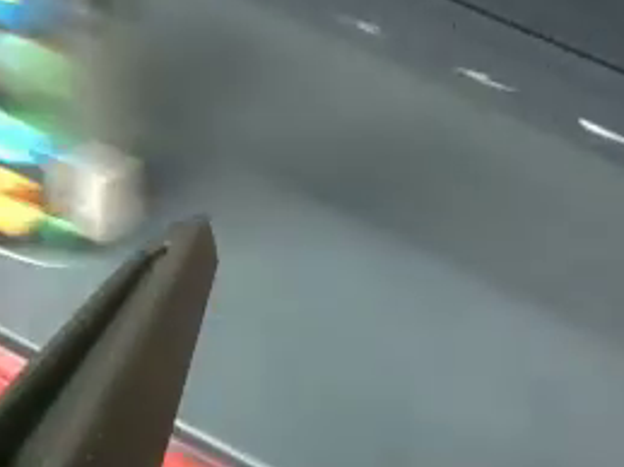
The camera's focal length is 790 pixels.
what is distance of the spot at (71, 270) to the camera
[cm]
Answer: Roughly 33.9 cm.
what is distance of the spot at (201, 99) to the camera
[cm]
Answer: Roughly 44.5 cm.
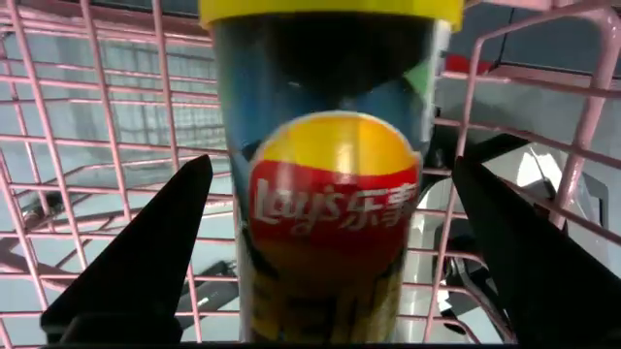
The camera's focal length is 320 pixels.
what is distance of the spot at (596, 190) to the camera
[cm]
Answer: Roughly 72.8 cm.
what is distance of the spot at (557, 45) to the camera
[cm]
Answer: Roughly 65.1 cm.
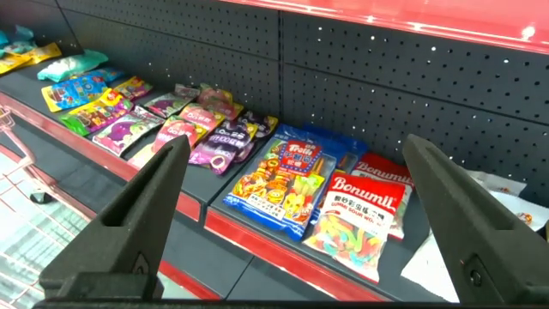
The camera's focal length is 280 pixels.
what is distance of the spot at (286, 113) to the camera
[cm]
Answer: Roughly 71.8 cm.
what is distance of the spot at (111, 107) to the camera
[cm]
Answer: Roughly 79.2 cm.
